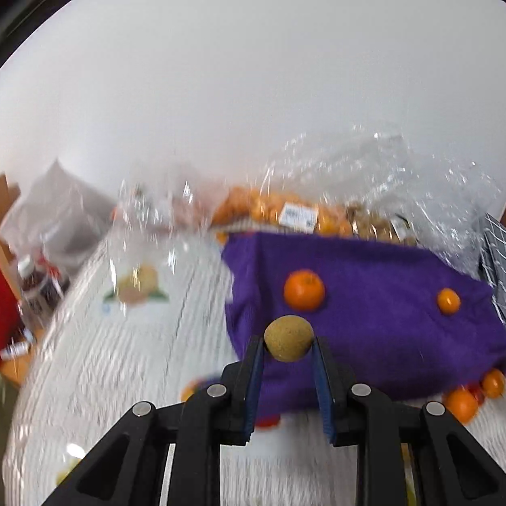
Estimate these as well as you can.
[INFO] farther from viewpoint the small brownish-green fruit at pixel (290, 334) vs the orange at pixel (303, 286): The orange.
[INFO] required jaw opening for the orange at pixel (303, 286): 4 centimetres.
[INFO] depth of the purple cloth at pixel (379, 318): 27 centimetres.
[INFO] required jaw opening for the small brownish-green fruit at pixel (290, 334): 2 centimetres.
